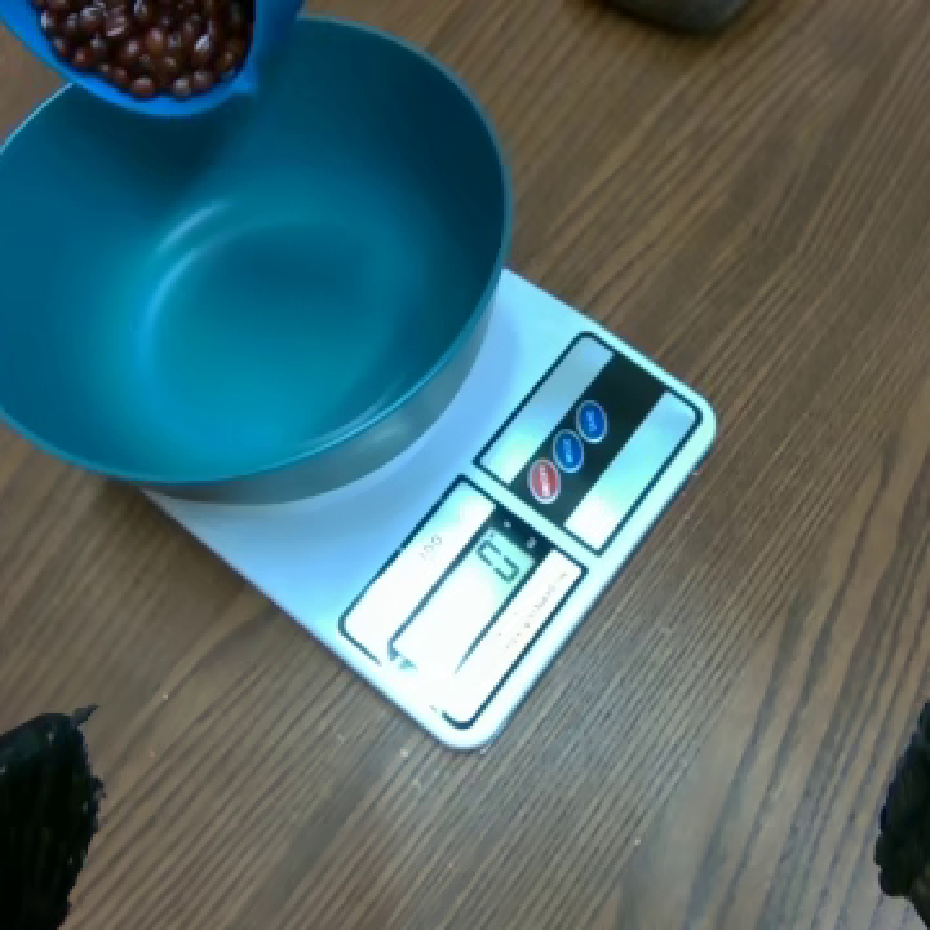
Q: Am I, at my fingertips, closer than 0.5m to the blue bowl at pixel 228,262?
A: yes
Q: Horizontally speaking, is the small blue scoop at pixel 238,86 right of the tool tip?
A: no
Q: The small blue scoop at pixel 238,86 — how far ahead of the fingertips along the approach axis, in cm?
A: about 19.7cm
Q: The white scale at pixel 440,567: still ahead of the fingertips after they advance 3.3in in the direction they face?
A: yes
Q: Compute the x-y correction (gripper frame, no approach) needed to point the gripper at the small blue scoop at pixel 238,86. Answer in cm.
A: 7.7cm left; 6.5cm up
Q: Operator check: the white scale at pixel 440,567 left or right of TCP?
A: left
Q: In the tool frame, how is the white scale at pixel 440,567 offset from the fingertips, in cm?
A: 2.1cm left; 8.3cm down; 17.0cm forward
